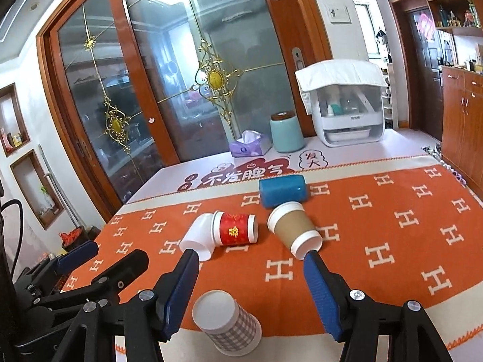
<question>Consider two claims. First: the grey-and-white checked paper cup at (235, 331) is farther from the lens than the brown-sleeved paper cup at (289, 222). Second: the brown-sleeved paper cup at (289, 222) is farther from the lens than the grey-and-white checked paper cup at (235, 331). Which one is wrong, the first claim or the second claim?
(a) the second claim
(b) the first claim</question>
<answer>b</answer>
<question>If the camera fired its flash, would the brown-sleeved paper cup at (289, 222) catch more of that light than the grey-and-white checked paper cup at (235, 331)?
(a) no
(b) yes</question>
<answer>a</answer>
